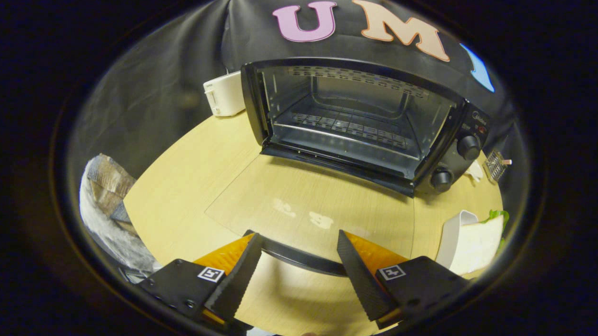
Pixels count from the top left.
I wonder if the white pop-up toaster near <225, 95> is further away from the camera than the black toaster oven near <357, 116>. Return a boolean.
true

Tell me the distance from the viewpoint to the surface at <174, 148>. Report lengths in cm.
Roughly 40.1 cm.

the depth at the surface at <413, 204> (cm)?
20.6 cm, roughly.

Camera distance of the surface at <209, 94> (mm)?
393 mm from the camera.

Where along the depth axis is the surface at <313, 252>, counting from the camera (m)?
It's 0.176 m away.

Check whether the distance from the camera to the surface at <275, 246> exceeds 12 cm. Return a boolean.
true

